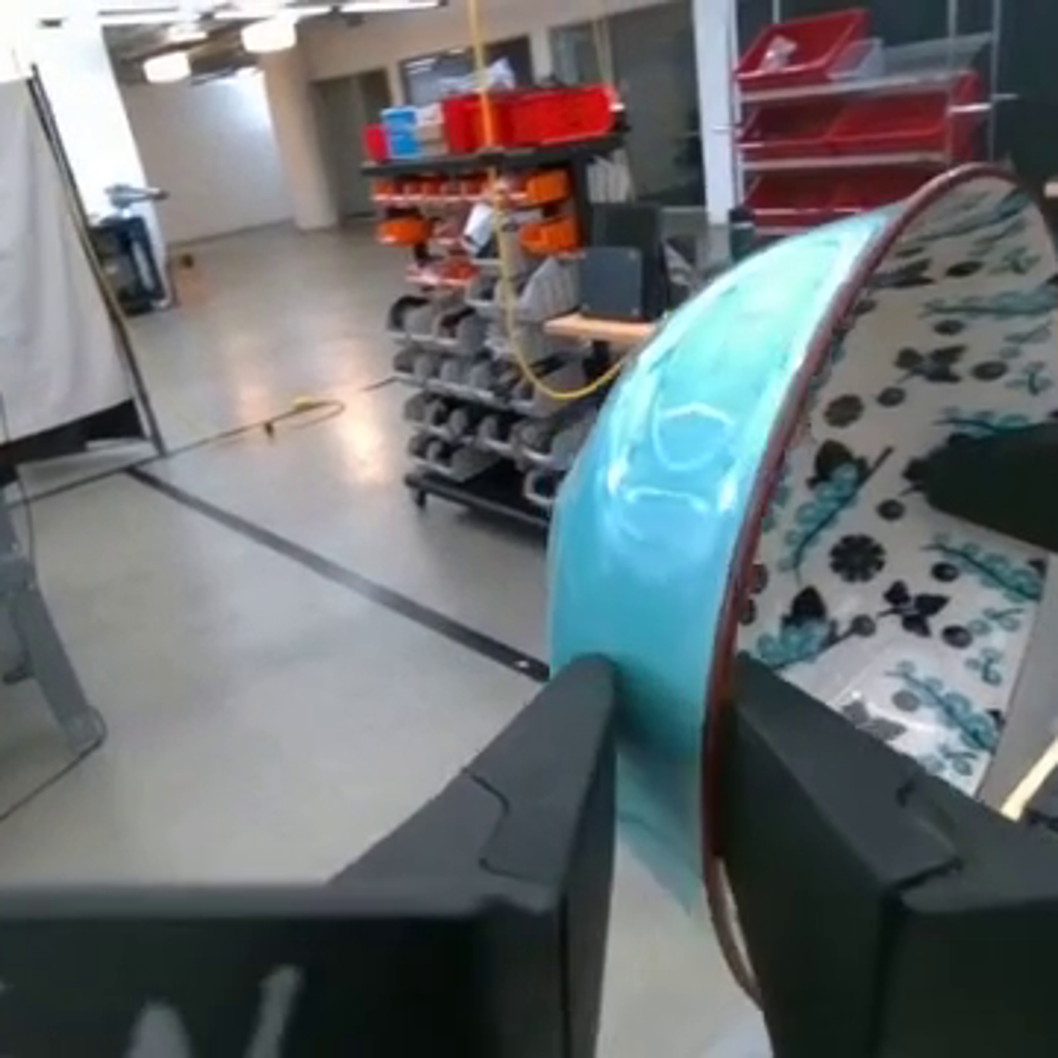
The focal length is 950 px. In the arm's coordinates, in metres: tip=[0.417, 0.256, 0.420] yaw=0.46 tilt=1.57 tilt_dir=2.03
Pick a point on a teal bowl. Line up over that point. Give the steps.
Teal bowl: pixel (753, 539)
Going straight down, the gripper lands at: (668, 704)
Gap right in the image ≈ 0.009 m
Gap up in the image ≈ -0.011 m, after correcting for the viewing angle (in raw pixels, the point is above the landing spot)
Image right, in the arm's axes = (cos(yaw), sin(yaw)) = (cos(0.46), sin(0.46)) = (0.896, 0.444)
Image up, in the arm's axes = (-sin(yaw), cos(yaw)) = (-0.444, 0.896)
Move = gap right × image right + gap up × image up = 0.009 × (0.896, 0.444) + (-0.011) × (-0.444, 0.896) = (0.013, -0.006) m
Goal = tip + move = (0.417, 0.256) + (0.013, -0.006) = (0.430, 0.250) m
Length of the move = √(0.013² + (-0.006)²) = 0.014 m
Already lined up (within 0.02 m)? 0.014 < 0.02, so yes
